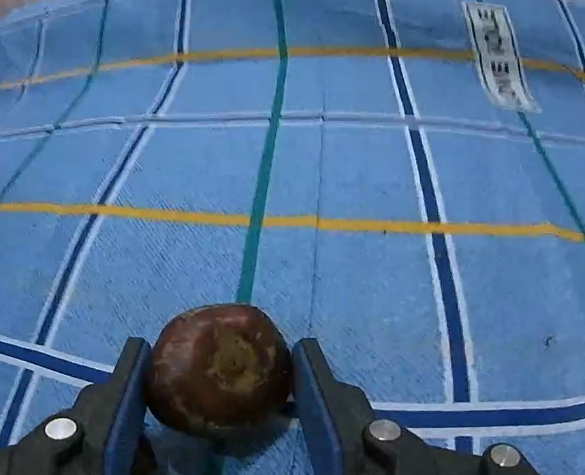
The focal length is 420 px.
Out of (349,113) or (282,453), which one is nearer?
(282,453)

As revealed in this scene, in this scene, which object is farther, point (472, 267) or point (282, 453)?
point (472, 267)

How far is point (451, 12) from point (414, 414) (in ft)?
0.867

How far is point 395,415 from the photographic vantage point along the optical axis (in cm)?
11.8

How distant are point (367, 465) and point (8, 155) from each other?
0.930ft

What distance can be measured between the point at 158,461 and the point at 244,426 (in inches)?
1.35

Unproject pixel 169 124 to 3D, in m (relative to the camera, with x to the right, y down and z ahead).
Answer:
(-0.071, -0.067, 0.233)

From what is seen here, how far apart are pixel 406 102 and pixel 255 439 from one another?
19.8cm

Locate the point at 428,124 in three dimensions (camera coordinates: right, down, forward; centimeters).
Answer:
(7.7, -6.2, 21.8)

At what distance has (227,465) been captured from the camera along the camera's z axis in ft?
0.362

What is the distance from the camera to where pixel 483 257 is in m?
0.154

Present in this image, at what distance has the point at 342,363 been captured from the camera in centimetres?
13.1

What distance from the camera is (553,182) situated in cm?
18.3

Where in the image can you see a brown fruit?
(218,380)

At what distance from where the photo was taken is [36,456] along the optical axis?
0.196 feet

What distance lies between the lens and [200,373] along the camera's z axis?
10.1cm

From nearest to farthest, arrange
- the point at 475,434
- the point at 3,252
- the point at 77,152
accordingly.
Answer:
the point at 475,434 → the point at 3,252 → the point at 77,152

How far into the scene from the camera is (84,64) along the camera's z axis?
0.303 m
